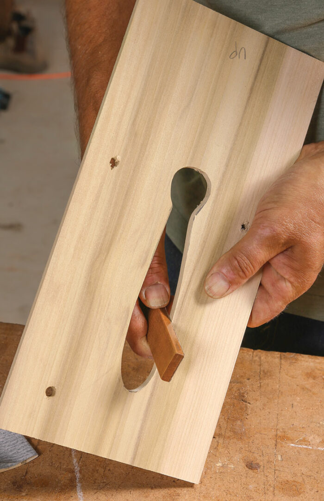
Checking: how far is the spot at pixel (240, 404) from my camera right now?
1) 35.2in
2) 21.0in
3) 59.0in
2
How long would a straight line from the small wood scrap at (163, 343) to the keyhole-shaped cutout at (177, 229) be?
1) 7.8in
2) 11.7in
3) 3.4in
4) 5.2in
1
Measure how far the spot at pixel (218, 112) and the spot at pixel (102, 52) are from each other.
1) 4.0in
2) 2.8in
3) 8.3in
4) 5.8in
4
Distance of the spot at pixel (240, 404) relative to the spot at pixel (308, 61)?
1) 2.5in
2) 10.2in
3) 20.7in
4) 5.0in
2
Depth to the keyhole-shaped cutout, please.
1) 49.2in
2) 24.0in
2
